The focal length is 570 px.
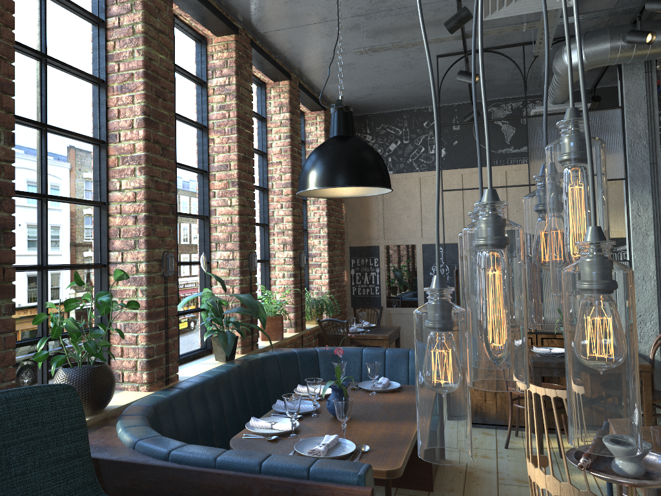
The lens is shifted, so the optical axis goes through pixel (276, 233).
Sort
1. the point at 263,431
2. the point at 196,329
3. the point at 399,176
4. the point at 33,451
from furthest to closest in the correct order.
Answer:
the point at 399,176 → the point at 196,329 → the point at 263,431 → the point at 33,451

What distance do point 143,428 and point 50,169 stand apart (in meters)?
1.34

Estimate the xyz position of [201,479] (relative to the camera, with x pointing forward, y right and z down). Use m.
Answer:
(1.96, -0.26, 0.85)

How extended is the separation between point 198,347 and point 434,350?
3.48 metres

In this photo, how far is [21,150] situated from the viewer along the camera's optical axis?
2.64m

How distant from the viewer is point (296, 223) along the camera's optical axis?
17.9 feet

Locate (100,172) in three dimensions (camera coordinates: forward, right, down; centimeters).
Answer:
(316, -98, -34)

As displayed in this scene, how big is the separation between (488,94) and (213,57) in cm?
362

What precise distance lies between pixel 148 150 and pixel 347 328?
305cm

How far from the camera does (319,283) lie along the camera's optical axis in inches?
255

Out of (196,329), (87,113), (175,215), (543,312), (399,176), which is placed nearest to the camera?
(543,312)

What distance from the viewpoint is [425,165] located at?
6.92 metres

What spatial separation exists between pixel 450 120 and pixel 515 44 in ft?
6.28

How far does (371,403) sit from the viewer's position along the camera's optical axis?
10.8ft

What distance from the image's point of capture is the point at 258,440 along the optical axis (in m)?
2.66

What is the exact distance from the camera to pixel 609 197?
620cm

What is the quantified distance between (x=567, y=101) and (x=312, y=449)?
4652mm

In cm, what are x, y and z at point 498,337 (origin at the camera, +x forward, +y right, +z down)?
(74, 29, 13)

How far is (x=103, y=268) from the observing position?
3.13m

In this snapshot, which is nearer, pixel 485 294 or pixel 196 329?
pixel 485 294

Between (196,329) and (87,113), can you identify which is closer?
(87,113)

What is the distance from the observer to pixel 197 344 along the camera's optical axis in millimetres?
4125

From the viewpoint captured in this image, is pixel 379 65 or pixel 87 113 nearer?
pixel 87 113
